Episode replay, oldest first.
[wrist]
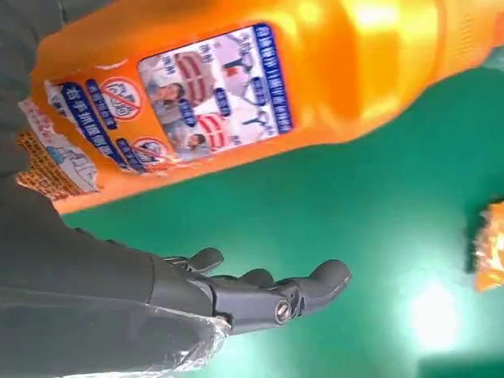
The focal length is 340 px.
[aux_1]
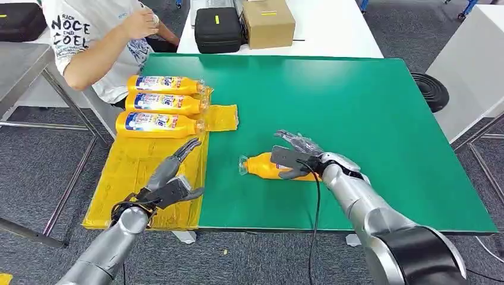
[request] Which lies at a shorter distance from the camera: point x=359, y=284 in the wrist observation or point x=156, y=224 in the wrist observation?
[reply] Point x=156, y=224 in the wrist observation
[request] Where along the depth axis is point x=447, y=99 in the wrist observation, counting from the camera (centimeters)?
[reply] 20.0 cm
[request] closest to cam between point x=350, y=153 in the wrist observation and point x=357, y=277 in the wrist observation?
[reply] Point x=350, y=153 in the wrist observation
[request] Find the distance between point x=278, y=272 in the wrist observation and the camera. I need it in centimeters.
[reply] 30.5 cm
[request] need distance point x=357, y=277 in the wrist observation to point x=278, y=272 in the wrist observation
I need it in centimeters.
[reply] 7.9 cm
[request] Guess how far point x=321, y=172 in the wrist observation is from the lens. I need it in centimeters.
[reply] 23.2 cm
